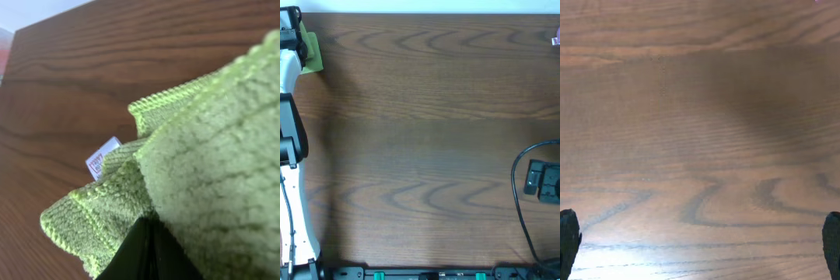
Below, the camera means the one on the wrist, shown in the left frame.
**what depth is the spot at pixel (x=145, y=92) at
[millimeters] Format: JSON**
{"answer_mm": 165}

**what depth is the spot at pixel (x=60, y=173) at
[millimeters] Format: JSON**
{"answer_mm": 216}

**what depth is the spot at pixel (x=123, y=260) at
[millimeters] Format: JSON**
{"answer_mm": 62}

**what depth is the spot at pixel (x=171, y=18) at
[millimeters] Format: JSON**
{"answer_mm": 163}

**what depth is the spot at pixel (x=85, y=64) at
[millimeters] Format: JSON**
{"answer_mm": 223}

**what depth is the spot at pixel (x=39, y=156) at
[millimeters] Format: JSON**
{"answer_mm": 246}

